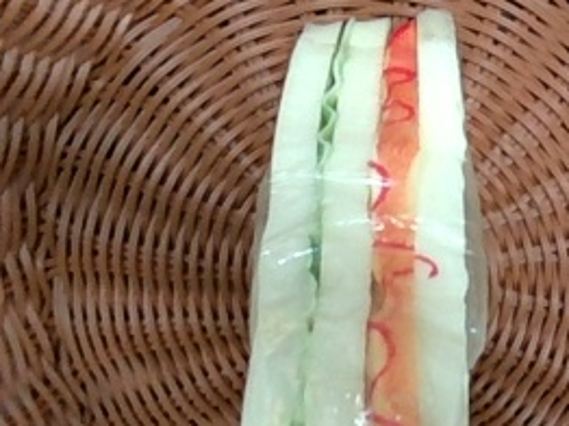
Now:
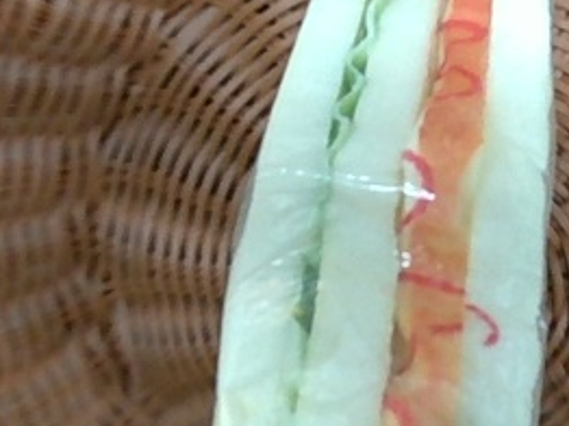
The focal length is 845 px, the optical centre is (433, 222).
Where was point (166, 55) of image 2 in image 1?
[129, 56]
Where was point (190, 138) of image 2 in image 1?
[144, 132]
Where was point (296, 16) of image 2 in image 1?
[253, 34]
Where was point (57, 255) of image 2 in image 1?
[6, 229]
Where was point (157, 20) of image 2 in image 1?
[125, 24]
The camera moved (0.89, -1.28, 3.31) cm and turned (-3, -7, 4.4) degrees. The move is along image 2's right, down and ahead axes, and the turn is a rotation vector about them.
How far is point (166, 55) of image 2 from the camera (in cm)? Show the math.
Match in image 1: (129, 56)
Lens distortion: small
Corrected for the turn = (129, 56) rotated by (3, 7, -4.4) degrees = (226, 36)
Disparity in x = 226 - 166 = 60 px
Pixels from centre = 226 - 433 = -207 px
Depth = (focal length * move right - pixels from centre * move ahead) / disparity = (845 * 0.89 - (-207) * 3.31) / 60 = (752.05 - (-685.17)) / 60 = 1437.22 / 60 = 24.0 cm
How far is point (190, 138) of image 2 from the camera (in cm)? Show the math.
Match in image 1: (144, 132)
Lens distortion: small
Corrected for the turn = (144, 132) rotated by (3, 7, -4.4) degrees = (246, 109)
Disparity in x = 246 - 190 = 56 px
Pixels from centre = 246 - 433 = -187 px
Depth = (focal length * move right - pixels from centre * move ahead) / disparity = (845 * 0.89 - (-187) * 3.31) / 56 = (752.05 - (-618.97)) / 56 = 1371.02 / 56 = 24.5 cm
